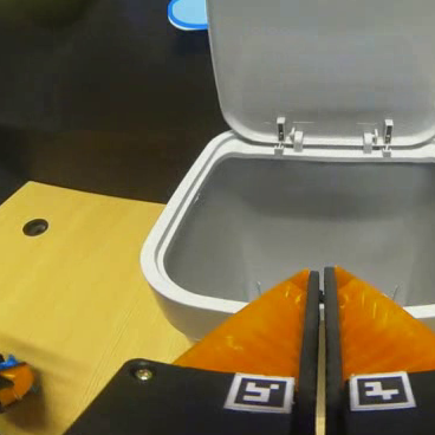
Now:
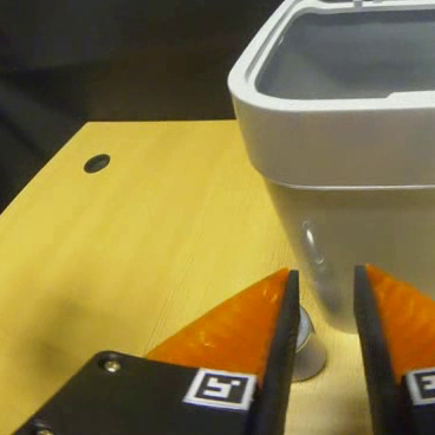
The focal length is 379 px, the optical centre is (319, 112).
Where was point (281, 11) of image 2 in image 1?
[207, 153]
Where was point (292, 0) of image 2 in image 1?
[218, 141]
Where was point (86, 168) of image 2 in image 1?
[26, 230]
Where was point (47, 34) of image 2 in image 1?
out of view
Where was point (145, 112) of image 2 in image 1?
[84, 183]
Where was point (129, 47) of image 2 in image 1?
[72, 122]
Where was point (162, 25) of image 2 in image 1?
[104, 107]
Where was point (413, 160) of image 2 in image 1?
hidden
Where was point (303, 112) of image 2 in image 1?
[197, 304]
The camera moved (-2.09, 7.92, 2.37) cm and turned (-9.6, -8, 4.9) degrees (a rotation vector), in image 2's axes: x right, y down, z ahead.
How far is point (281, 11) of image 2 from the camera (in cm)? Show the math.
In image 1: (207, 153)
Lens distortion: too large to triangulate
Estimated depth ≈ 27.0 cm
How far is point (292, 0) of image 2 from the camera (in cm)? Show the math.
In image 1: (218, 141)
Lens distortion: too large to triangulate
Estimated depth ≈ 29.5 cm
